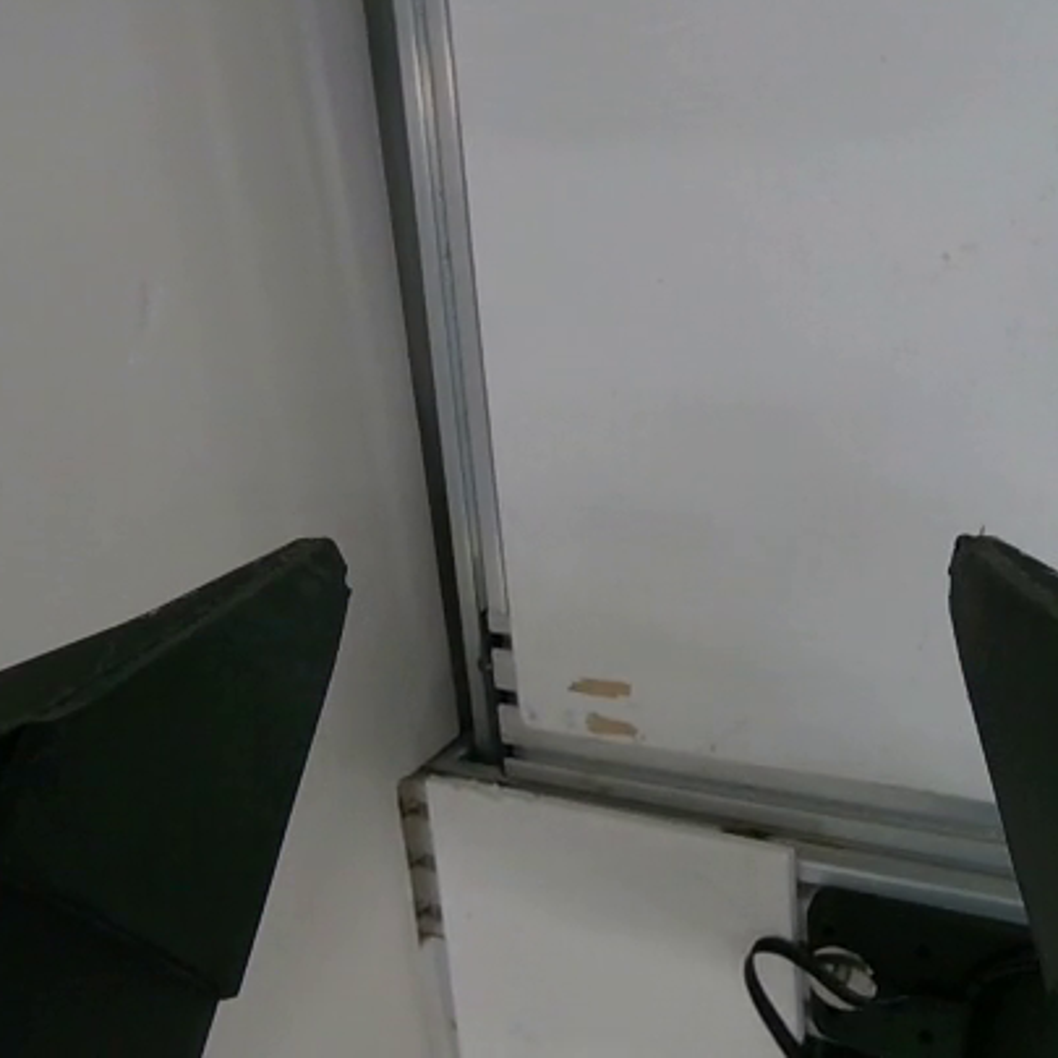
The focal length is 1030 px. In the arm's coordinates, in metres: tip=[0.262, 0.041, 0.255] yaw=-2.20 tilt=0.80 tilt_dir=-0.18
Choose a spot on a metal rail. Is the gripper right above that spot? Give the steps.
Metal rail: at (424, 275)
Spot straight below the gripper: (944, 375)
Gap right in the image: about -0.247 m
Gap up in the image: about 0.035 m
Image right, in the arm's axes = (cos(yaw), sin(yaw)) = (cos(-2.20), sin(-2.20)) = (-0.589, -0.808)
Image up, in the arm's axes = (-sin(yaw), cos(yaw)) = (0.808, -0.589)
Move = gap right * image right + gap up * image up = -0.247 * (-0.589, -0.808) + 0.035 * (0.808, -0.589) = (0.174, 0.179) m
Target = tip + move = (0.262, 0.041) + (0.174, 0.179) = (0.436, 0.220) m
Length of the move = sqrt(0.174^2 + 0.179^2) = 0.250 m
Lined up (within 0.02 m)? 0.250 >= 0.02, so no
